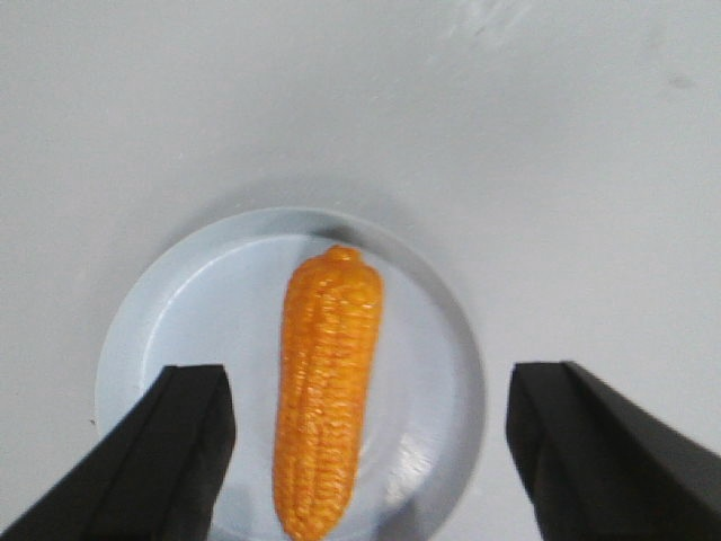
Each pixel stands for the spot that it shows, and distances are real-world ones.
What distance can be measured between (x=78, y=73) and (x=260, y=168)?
0.333ft

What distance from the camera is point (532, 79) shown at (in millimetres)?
263

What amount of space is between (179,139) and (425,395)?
0.176m

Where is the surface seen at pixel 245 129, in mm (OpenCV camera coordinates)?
(-55, -63, 274)

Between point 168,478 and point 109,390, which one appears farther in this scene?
point 109,390

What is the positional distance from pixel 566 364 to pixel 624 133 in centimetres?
19.3

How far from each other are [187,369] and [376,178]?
0.585 ft

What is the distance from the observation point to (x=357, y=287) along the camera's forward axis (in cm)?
23.6

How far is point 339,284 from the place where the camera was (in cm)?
23.5

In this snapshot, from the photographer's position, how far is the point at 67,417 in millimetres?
292

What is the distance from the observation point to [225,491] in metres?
0.284

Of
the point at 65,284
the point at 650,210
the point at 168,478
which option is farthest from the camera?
the point at 65,284

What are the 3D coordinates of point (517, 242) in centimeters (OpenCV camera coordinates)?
(7.8, -0.7, 26.9)

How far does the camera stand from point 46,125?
28.0 cm

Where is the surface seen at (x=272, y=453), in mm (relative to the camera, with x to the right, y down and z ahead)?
(-43, 99, 282)

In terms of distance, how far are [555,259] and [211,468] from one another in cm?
21.3

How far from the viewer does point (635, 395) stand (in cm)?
27.0

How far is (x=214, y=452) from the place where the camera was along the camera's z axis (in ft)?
0.328

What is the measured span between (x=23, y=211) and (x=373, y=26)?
0.199 metres

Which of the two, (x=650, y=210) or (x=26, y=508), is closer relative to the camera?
(x=650, y=210)

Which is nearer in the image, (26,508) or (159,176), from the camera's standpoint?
(159,176)

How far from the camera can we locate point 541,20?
26.0 centimetres

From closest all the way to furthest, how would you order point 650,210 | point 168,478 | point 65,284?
point 168,478, point 650,210, point 65,284
